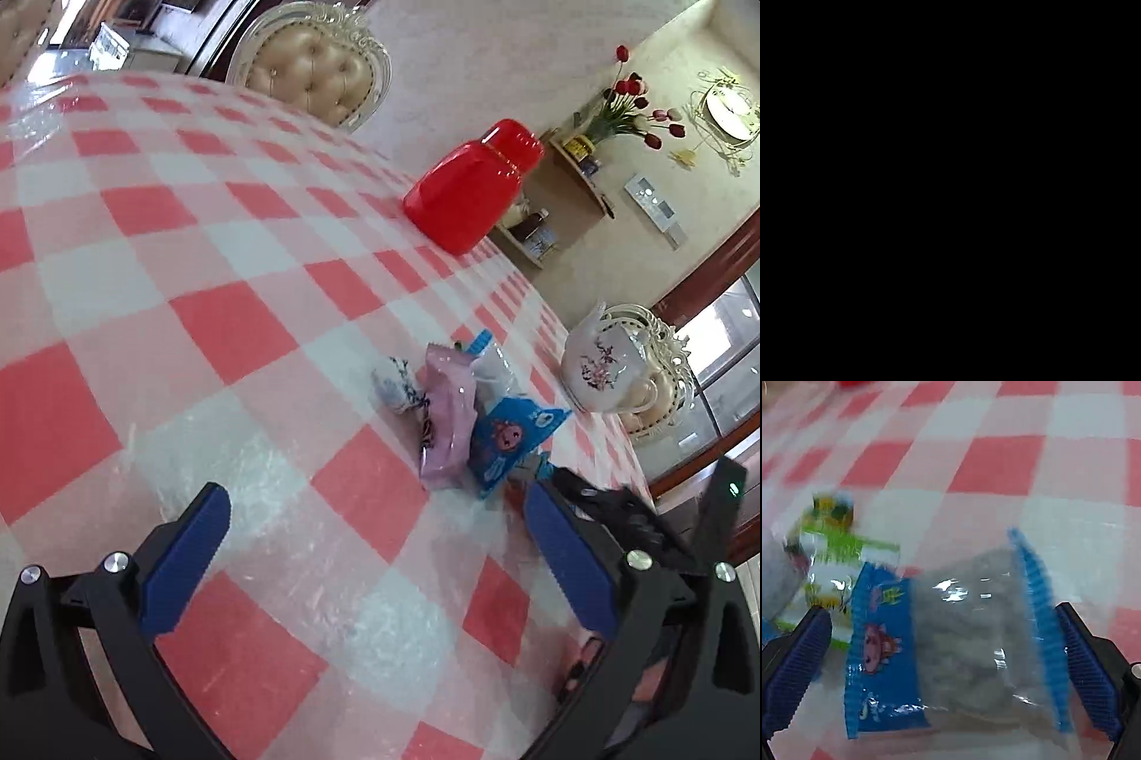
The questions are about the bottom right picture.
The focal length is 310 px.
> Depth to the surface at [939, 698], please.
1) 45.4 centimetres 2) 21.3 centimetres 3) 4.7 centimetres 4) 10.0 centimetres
4
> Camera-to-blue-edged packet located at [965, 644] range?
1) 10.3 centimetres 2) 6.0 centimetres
1
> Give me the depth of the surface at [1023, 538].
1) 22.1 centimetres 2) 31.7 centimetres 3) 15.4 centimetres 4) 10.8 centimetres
3
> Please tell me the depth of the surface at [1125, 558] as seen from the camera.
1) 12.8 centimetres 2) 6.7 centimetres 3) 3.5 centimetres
1
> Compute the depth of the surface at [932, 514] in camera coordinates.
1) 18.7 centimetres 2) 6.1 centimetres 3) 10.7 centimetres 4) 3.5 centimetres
1
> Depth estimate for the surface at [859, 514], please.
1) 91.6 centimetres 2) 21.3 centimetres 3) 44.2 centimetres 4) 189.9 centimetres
2
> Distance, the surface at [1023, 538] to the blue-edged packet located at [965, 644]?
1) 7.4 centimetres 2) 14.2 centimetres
1
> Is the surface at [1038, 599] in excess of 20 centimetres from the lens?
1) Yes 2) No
2
